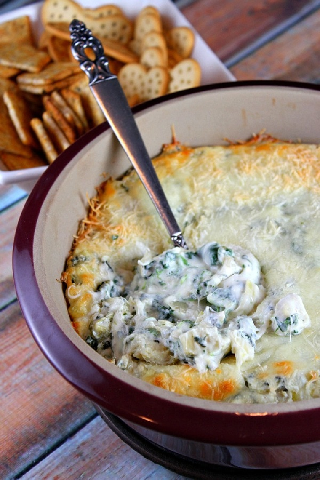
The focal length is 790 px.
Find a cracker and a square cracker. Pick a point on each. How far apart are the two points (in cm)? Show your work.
Cracker: pixel (98, 28), depth: about 57.3 cm
Square cracker: pixel (51, 86), depth: about 53.3 cm
Offset across the image: about 5.7 cm
Depth offset = 57.3 - 53.3 = 4.0 cm
Distance = sqrt(offset across the image^2 + depth offset^2) = sqrt(5.7^2 + 4.0^2) = 7.0 cm
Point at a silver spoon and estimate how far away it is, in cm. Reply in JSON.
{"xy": [121, 120], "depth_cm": 44.1}
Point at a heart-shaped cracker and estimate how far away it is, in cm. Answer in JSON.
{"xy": [143, 81], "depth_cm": 54.2}
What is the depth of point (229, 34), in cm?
61.2
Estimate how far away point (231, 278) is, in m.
0.401
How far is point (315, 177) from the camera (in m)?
0.439
